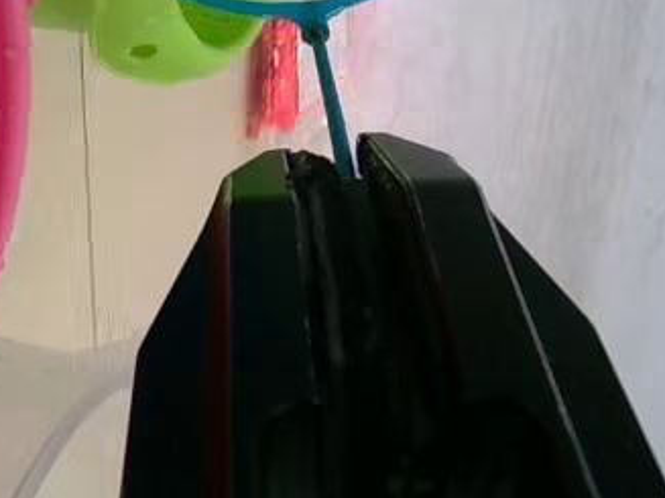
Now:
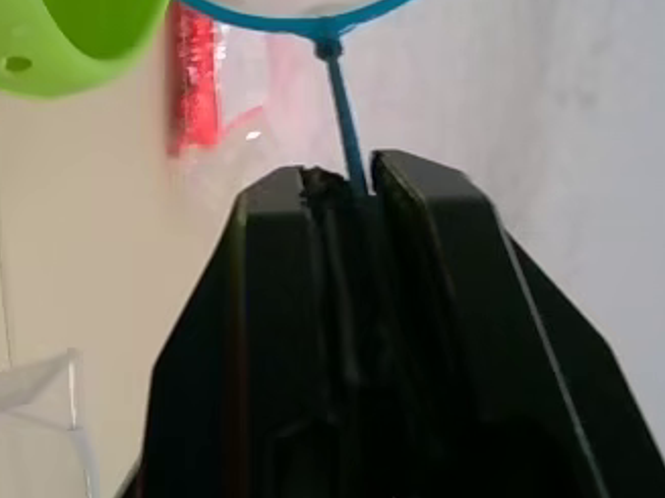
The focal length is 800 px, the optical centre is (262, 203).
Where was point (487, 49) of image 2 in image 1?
[579, 39]
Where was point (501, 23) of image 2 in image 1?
[596, 13]
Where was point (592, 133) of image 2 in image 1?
out of view
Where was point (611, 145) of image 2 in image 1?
out of view
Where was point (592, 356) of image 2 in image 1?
on the gripper
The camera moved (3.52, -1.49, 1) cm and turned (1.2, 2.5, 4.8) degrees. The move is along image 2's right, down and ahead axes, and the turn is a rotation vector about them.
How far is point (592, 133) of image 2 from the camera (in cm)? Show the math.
Same point in image 1: out of view, so can't triangulate
Depth by eye ≈ 64.7 cm
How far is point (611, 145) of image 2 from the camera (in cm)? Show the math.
Same point in image 1: out of view, so can't triangulate
Depth by eye ≈ 64.5 cm
